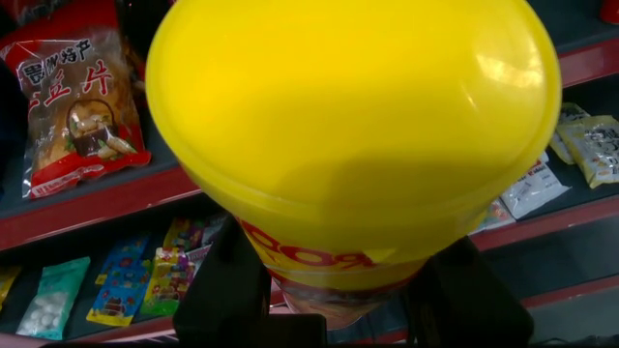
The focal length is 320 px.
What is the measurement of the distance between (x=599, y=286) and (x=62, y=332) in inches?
55.42

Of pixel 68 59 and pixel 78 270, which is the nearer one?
pixel 68 59

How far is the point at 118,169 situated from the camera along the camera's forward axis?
38.7 centimetres

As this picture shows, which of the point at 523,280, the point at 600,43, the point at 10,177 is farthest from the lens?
the point at 523,280

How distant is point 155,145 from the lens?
0.41 metres

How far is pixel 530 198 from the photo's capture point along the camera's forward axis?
2.177 ft

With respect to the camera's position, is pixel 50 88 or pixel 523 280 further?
pixel 523 280

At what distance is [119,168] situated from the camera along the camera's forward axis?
1.264 feet

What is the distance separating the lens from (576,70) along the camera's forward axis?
1.114ft

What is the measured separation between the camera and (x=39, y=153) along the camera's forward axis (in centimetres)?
40.1

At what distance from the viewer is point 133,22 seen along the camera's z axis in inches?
20.26

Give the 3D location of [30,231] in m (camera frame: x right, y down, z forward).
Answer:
(-0.361, 0.069, 0.400)

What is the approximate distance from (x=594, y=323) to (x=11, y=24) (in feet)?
4.87

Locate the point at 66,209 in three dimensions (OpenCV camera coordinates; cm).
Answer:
(-30.6, 4.0, 38.9)

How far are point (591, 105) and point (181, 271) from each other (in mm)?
1083

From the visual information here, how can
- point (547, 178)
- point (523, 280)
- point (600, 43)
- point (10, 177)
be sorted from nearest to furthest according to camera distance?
point (600, 43) < point (10, 177) < point (547, 178) < point (523, 280)

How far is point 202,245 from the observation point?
77.3 centimetres

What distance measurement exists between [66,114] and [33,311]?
2.096 feet

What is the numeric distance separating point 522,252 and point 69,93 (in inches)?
46.25

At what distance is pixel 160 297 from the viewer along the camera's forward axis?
0.71 meters

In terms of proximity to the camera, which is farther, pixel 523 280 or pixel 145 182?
pixel 523 280

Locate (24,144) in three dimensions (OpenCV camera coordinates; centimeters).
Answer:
(-46.5, -5.4, 50.5)

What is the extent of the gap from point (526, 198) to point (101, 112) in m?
0.78
